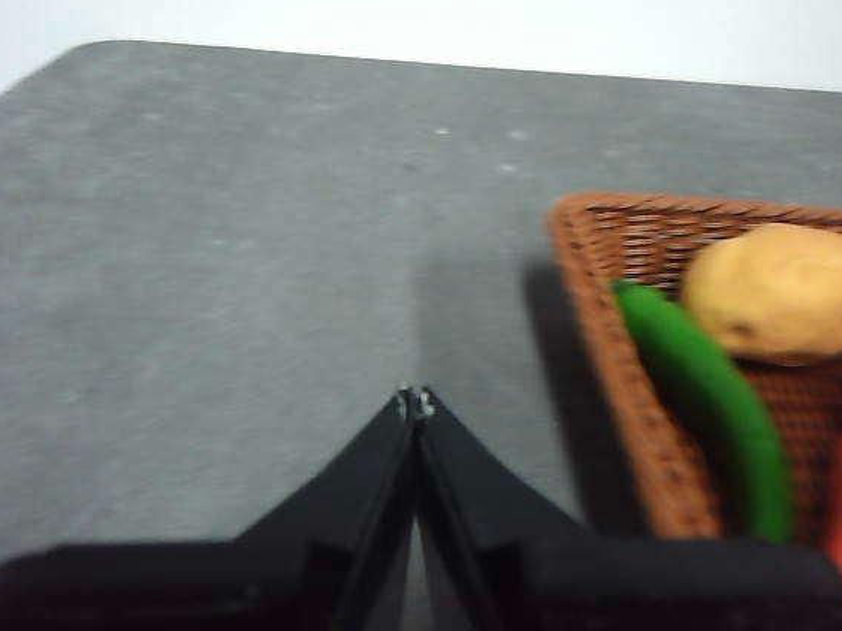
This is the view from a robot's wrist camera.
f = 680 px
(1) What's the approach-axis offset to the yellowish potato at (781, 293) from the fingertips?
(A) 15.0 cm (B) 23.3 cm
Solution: A
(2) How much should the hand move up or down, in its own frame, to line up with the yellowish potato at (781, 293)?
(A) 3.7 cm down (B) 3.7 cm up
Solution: A
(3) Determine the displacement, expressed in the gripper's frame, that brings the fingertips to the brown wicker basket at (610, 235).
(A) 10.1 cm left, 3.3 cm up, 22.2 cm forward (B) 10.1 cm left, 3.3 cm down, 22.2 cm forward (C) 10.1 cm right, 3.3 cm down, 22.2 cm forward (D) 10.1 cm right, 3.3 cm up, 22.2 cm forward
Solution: C
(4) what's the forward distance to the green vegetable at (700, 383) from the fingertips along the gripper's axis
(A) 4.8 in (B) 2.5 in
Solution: A
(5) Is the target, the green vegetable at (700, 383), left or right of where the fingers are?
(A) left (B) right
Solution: B
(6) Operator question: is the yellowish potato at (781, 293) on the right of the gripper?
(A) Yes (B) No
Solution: A
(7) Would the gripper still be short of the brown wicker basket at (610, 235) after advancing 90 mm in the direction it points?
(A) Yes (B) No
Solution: A
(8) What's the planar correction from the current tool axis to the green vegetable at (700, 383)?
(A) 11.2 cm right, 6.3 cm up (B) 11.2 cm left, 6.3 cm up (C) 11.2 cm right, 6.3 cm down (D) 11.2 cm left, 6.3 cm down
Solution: C
